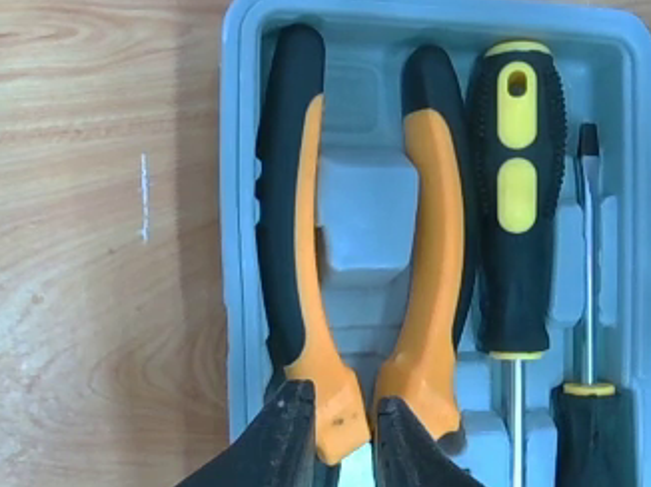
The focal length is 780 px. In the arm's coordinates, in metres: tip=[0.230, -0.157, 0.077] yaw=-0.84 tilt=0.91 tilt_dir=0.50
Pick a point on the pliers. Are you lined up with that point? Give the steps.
Pliers: pixel (416, 374)
Spot straight below the gripper: (294, 385)
Gap right in the picture ≈ 0.032 m
Gap up in the picture ≈ 0.003 m
Picture right, in the arm's axes = (cos(yaw), sin(yaw)) = (cos(-0.84), sin(-0.84)) = (0.667, -0.745)
Picture up, in the arm's axes = (-sin(yaw), cos(yaw)) = (0.745, 0.667)
Move = gap right × picture right + gap up × picture up = 0.032 × (0.667, -0.745) + 0.003 × (0.745, 0.667) = (0.024, -0.022) m
Target = tip + move = (0.230, -0.157) + (0.024, -0.022) = (0.254, -0.179) m
Length of the move = √(0.024² + (-0.022)²) = 0.033 m
Lined up (within 0.02 m)? 0.033 ≥ 0.02, so no
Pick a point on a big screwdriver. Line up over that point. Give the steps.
Big screwdriver: pixel (518, 92)
Spot straight below the gripper: (294, 385)
Gap right in the picture ≈ 0.057 m
Gap up in the picture ≈ 0.077 m
Picture right, in the arm's axes = (cos(yaw), sin(yaw)) = (cos(-0.84), sin(-0.84)) = (0.667, -0.745)
Picture up, in the arm's axes = (-sin(yaw), cos(yaw)) = (0.745, 0.667)
Move = gap right × picture right + gap up × picture up = 0.057 × (0.667, -0.745) + 0.077 × (0.745, 0.667) = (0.095, 0.009) m
Target = tip + move = (0.230, -0.157) + (0.095, 0.009) = (0.325, -0.148) m
Length of the move = √(0.095² + 0.009²) = 0.095 m
Lined up already (within 0.02 m)? 0.095 ≥ 0.02, so no
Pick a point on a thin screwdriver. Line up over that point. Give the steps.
Thin screwdriver: pixel (594, 412)
Spot straight below the gripper: (294, 385)
Gap right in the picture ≈ 0.085 m
Gap up in the picture ≈ -0.008 m
Picture right, in the arm's axes = (cos(yaw), sin(yaw)) = (cos(-0.84), sin(-0.84)) = (0.667, -0.745)
Picture up, in the arm's axes = (-sin(yaw), cos(yaw)) = (0.745, 0.667)
Move = gap right × picture right + gap up × picture up = 0.085 × (0.667, -0.745) + (-0.008) × (0.745, 0.667) = (0.051, -0.069) m
Target = tip + move = (0.230, -0.157) + (0.051, -0.069) = (0.281, -0.226) m
Length of the move = √(0.051² + (-0.069)²) = 0.086 m
Lined up already (within 0.02 m)? 0.086 ≥ 0.02, so no
